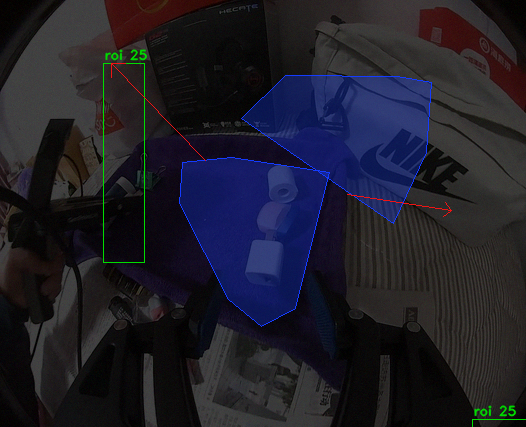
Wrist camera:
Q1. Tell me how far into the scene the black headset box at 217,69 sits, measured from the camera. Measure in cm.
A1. 23.5 centimeters.

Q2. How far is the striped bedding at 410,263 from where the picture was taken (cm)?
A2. It's 16.3 centimeters away.

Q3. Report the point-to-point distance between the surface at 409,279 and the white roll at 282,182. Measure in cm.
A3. Straight line: 15.9 centimeters.

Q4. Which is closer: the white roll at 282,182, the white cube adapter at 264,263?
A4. The white cube adapter is in front.

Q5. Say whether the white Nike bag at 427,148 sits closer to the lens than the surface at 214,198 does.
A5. yep

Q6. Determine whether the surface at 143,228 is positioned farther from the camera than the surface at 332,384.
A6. yep

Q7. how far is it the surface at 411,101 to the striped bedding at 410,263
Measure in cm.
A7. It comes to 16.3 centimeters.

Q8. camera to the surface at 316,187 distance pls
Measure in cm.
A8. Estimated at 22.1 centimeters.

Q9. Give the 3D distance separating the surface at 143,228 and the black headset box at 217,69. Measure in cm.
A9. 25.4 centimeters

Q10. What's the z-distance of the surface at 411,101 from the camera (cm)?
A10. 13.5 centimeters from the camera.

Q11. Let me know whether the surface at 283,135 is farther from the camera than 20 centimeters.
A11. yep

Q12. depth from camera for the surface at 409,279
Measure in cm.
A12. 15.3 centimeters or so.

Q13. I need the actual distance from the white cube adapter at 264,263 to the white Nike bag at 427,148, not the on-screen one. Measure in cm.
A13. They're about 18.5 centimeters apart.

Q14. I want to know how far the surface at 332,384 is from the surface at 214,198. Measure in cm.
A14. Approximately 22.1 centimeters.

